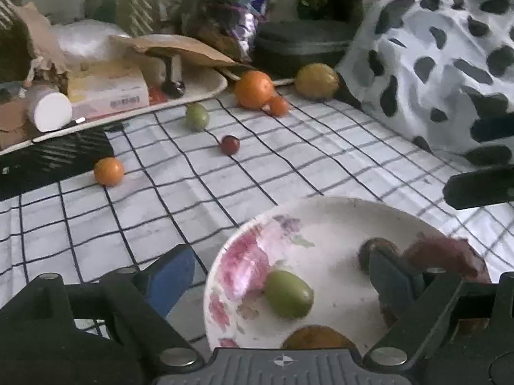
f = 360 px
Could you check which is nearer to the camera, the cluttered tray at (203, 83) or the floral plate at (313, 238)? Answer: The floral plate
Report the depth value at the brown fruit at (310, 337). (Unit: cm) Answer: 18cm
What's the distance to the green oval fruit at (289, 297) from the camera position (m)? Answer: 0.22m
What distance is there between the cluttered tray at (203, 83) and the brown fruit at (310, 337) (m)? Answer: 0.43m
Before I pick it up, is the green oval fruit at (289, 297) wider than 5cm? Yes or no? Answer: No
